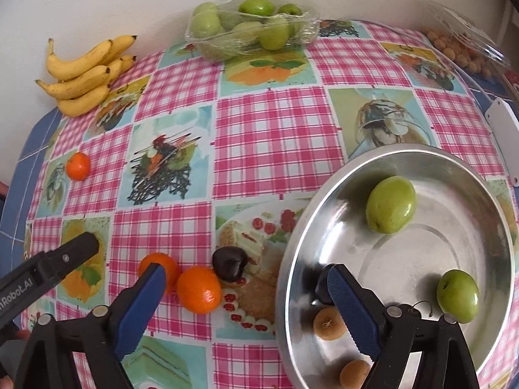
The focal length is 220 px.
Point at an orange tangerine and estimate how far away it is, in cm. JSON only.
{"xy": [200, 290], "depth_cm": 14.3}
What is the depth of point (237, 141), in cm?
21.4
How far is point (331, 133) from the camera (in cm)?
19.4
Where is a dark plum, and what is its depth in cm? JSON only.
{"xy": [228, 263], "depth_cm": 15.7}
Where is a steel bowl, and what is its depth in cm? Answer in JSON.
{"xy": [288, 259], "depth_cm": 13.7}
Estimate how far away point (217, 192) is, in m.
0.200
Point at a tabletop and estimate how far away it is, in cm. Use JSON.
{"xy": [270, 136], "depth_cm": 20.7}
